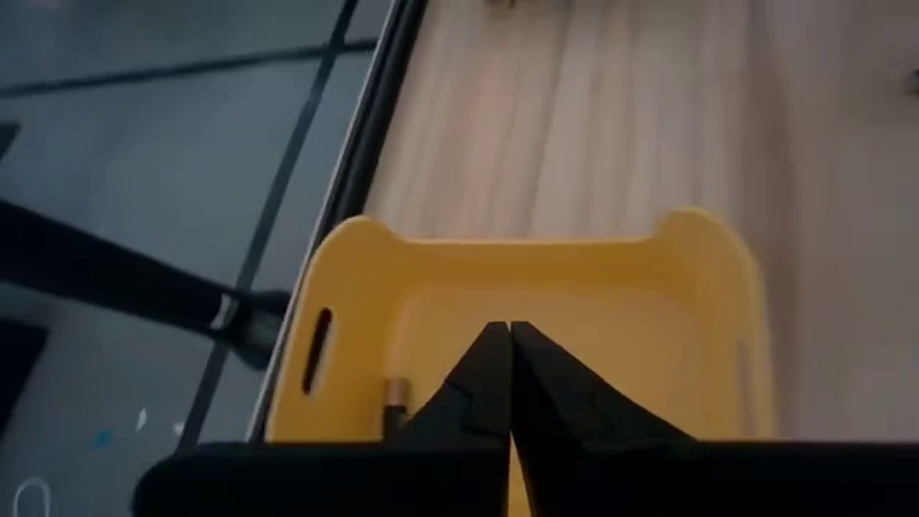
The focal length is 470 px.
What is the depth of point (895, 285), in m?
0.212
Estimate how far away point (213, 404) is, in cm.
137.0
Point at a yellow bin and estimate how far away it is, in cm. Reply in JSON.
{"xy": [646, 303], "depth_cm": 24.9}
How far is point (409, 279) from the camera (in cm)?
29.4
